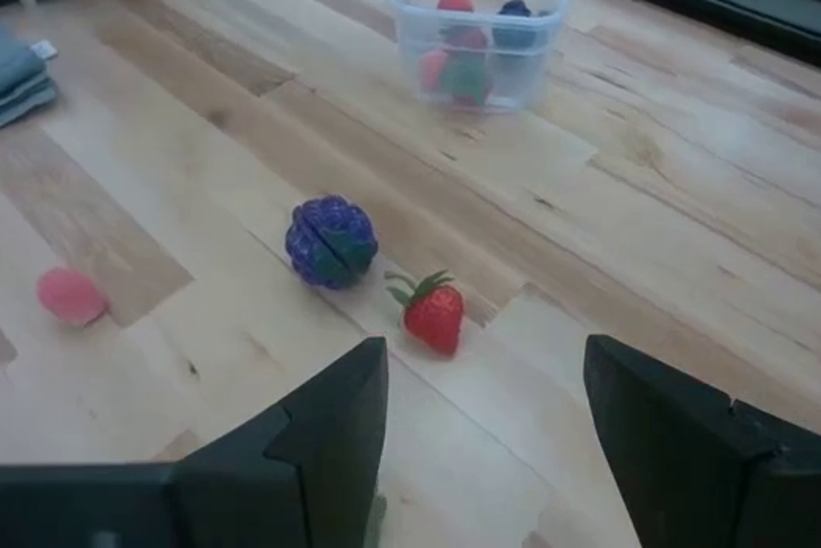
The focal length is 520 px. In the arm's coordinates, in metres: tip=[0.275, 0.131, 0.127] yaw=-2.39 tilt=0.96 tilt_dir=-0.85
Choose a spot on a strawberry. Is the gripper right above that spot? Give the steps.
Strawberry: pixel (434, 305)
Spot straight below the gripper: (445, 493)
Error right in the picture ≈ -0.007 m
Error up in the picture ≈ 0.085 m
Picture right, in the arm's axes = (cos(yaw), sin(yaw)) = (cos(-2.39), sin(-2.39)) = (-0.731, -0.683)
Picture up, in the arm's axes = (-sin(yaw), cos(yaw)) = (0.683, -0.731)
Move = error right × picture right + error up × picture up = -0.007 × (-0.731, -0.683) + 0.085 × (0.683, -0.731) = (0.063, -0.057) m
Goal = tip + move = (0.275, 0.131) + (0.063, -0.057) = (0.338, 0.074) m
Distance to move = √(0.063² + (-0.057)²) = 0.085 m
Lined up (within 0.02 m)? 0.085 ≥ 0.02, so no
